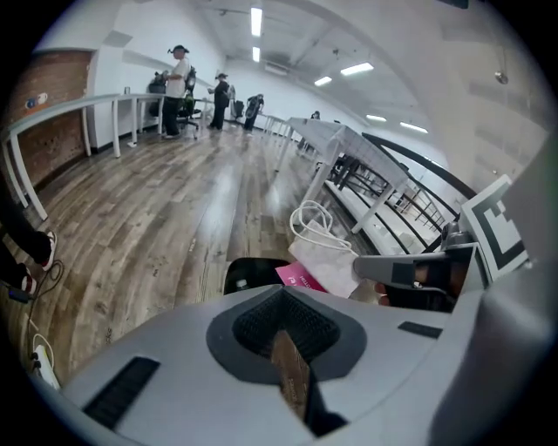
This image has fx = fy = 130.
Find the distance between point (x=379, y=244) and the camera. 1.15 m
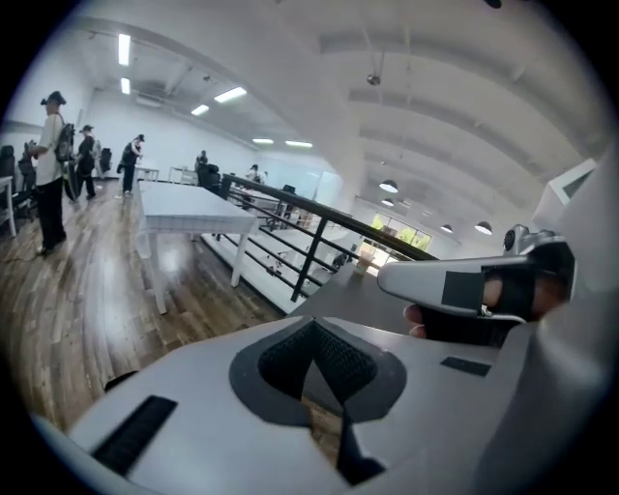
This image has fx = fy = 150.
Find the distance between point (x=413, y=157) and the camera. 3.72 m
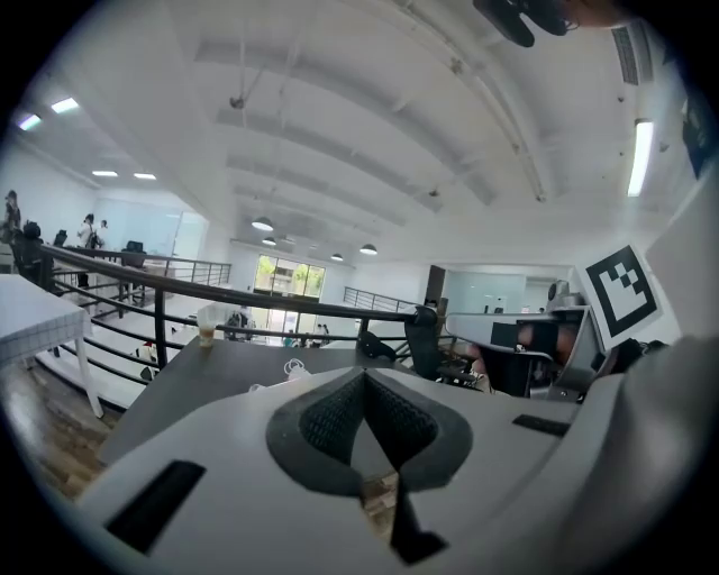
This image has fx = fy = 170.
Find the distance between point (x=306, y=161) and the camera. 3.37 m
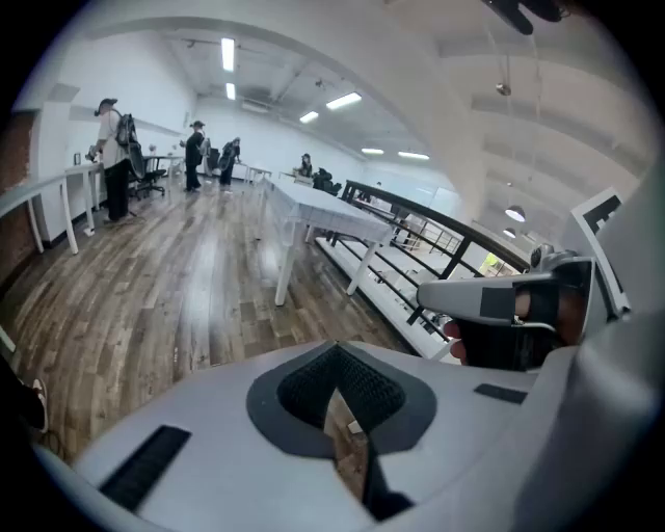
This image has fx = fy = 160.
Find the distance between point (x=209, y=204) and the camera. 2.27 m
